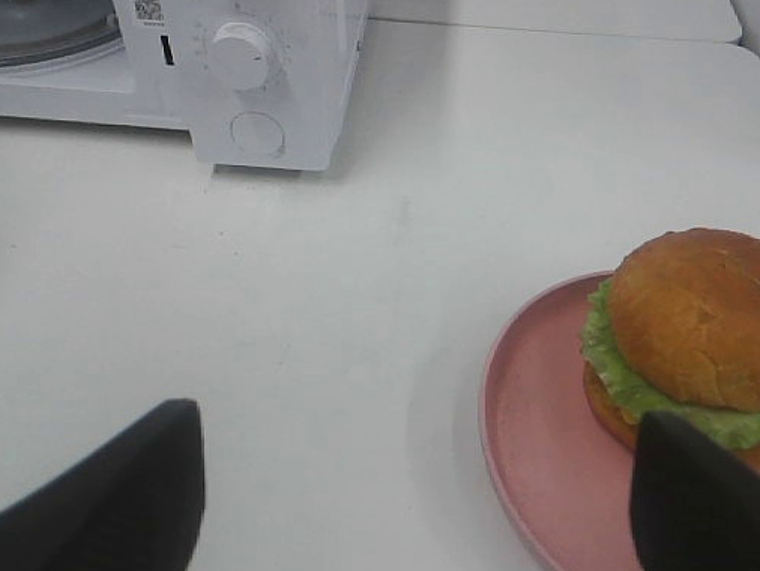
tool tip to the burger at (711, 334) - 24.5 cm.
depth to the pink plate at (547, 441) - 38.6 cm.
the pink plate at (547, 441) lateral side - Right.
